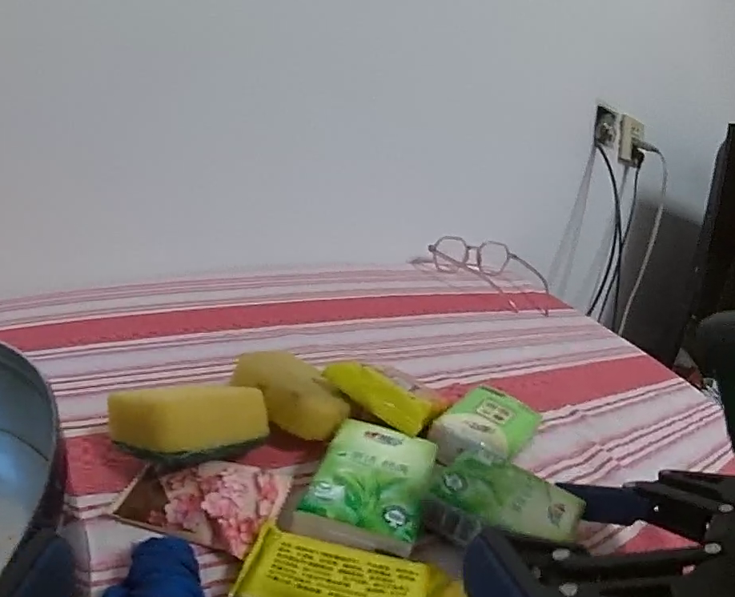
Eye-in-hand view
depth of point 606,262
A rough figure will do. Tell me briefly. Approximately 962mm.
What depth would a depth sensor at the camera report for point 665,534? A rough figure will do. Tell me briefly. Approximately 232mm.
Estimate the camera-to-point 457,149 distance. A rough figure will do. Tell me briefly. Depth: 640mm.
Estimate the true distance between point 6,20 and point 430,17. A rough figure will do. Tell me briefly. approx 465mm
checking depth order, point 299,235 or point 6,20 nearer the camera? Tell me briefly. point 6,20
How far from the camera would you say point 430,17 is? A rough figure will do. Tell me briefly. 544mm or so.
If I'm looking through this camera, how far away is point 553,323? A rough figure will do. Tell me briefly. It's roughly 545mm from the lens.
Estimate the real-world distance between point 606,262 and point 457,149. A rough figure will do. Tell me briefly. Estimated: 513mm.
